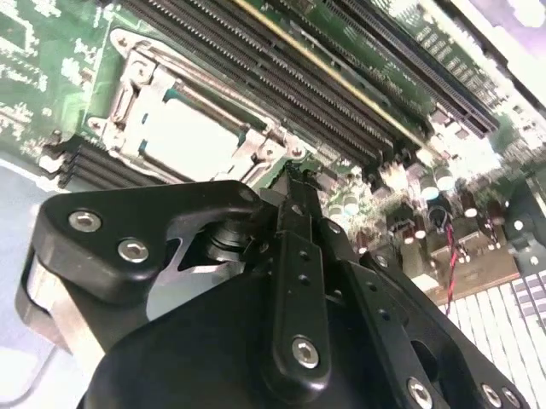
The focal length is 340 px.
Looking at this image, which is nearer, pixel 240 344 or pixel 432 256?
pixel 240 344

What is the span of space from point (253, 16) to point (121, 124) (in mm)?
88

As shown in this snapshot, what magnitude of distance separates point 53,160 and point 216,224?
0.132 m

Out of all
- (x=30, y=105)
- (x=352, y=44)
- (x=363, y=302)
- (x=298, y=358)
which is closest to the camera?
(x=298, y=358)

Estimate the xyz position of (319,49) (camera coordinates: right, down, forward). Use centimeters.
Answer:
(1.9, -6.0, 13.3)

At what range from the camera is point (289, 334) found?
0.064 meters

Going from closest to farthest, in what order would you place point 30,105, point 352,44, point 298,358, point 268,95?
point 298,358, point 352,44, point 268,95, point 30,105

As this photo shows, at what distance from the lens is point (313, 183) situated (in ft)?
0.505

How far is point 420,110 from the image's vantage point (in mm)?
148

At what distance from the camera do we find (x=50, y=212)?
6.7cm

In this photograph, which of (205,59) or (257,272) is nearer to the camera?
(257,272)

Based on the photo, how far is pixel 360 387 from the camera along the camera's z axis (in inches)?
2.64

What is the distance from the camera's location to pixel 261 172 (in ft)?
0.601

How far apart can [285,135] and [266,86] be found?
0.028 metres

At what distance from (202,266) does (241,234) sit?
0.017m

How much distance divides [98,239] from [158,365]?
0.093ft

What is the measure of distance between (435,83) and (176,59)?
10.6 cm

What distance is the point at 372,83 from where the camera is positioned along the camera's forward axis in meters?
0.142

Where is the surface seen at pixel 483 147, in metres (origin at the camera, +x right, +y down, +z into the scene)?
(0.099, -0.026, 0.156)

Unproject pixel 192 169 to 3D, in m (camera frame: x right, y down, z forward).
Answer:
(-0.043, -0.018, 0.185)

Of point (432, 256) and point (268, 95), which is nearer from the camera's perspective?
point (268, 95)

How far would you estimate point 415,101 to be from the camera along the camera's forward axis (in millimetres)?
145

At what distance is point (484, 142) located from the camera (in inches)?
6.08
